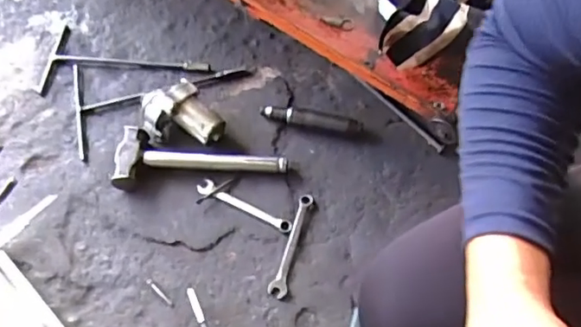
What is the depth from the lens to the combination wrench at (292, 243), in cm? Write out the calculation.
Edge pixels: (306, 194), (275, 297)
True span across the line of sight ≈ 15.5 cm
Span in the image = √((306 - 275)² + (297 - 194)²) = 108 px
Focal length ≈ 560 px
Distance = focal length · true span / span in the image = 560 · 15.5 / 108 = 80.4 cm
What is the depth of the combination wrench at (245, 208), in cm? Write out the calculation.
Edge pixels: (198, 184), (291, 227)
True span across the line of sight ≈ 15.5 cm
Span in the image = √((291 - 198)² + (227 - 184)²) = 102 px
Distance = focal length · true span / span in the image = 560 · 15.5 / 102 = 85.1 cm
